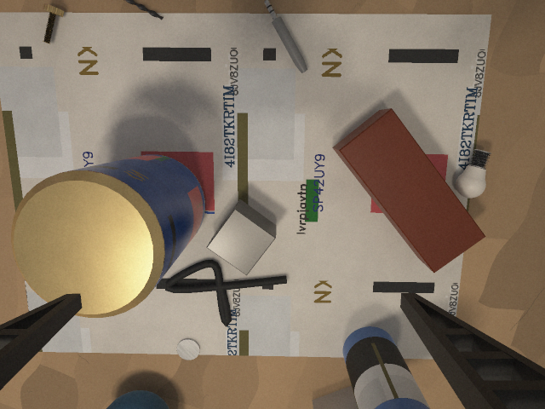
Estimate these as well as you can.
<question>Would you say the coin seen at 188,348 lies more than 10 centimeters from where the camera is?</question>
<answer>Yes</answer>
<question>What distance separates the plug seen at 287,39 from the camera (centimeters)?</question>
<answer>Approximately 25.3 centimeters</answer>
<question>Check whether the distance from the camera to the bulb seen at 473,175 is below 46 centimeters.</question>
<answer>Yes</answer>
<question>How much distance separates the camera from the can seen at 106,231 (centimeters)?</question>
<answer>Approximately 17.5 centimeters</answer>
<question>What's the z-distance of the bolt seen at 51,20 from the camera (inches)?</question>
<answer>Approximately 9.9 inches</answer>
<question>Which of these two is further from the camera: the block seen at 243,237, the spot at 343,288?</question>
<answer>The spot at 343,288</answer>
